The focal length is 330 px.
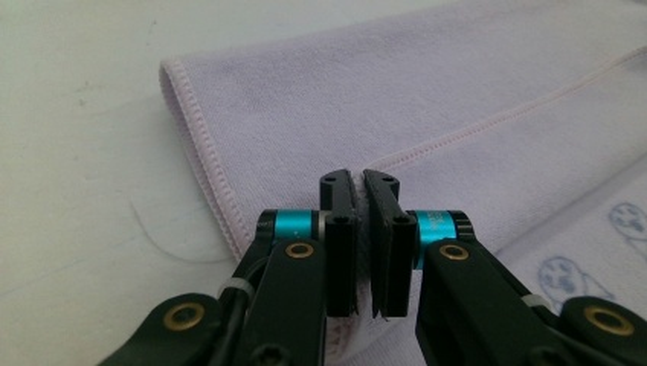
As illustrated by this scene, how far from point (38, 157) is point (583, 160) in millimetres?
244

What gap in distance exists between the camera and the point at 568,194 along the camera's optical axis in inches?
5.89

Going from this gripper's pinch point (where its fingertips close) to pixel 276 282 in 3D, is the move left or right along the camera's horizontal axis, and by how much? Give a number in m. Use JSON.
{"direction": "left", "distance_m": 0.018}

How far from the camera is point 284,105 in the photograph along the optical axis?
0.14 meters

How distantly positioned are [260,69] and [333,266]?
103 mm

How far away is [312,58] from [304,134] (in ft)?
0.17

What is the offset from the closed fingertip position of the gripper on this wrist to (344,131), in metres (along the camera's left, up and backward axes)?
(0.001, 0.030, -0.031)

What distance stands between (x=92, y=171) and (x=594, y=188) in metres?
0.23

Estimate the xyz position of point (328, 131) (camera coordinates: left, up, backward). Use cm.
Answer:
(-0.2, 2.2, -14.2)

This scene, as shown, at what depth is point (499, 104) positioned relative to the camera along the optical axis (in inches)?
7.10

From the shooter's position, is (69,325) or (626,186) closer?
(69,325)

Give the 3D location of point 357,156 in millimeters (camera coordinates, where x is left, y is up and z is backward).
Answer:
(-14, 11, -137)

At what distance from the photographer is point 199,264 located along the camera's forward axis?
11.5 cm

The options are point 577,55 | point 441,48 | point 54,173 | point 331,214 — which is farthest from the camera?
point 577,55

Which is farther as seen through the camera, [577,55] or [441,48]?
[577,55]

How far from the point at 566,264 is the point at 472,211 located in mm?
50

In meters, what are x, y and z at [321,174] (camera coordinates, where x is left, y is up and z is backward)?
(0.001, 0.003, -0.125)

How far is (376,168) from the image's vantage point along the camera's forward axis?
0.13m

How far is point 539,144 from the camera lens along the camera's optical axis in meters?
0.17

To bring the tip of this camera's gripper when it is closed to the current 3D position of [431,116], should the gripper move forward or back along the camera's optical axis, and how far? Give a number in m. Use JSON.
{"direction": "forward", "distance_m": 0.052}

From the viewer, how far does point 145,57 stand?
0.16 meters

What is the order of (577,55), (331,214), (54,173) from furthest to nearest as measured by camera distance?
(577,55), (54,173), (331,214)

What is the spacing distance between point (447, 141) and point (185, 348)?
0.14 m

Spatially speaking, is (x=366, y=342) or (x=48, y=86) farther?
(x=48, y=86)

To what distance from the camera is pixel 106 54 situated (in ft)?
0.53

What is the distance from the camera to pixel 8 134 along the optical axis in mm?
130

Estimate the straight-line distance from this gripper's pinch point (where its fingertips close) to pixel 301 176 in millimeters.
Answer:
21
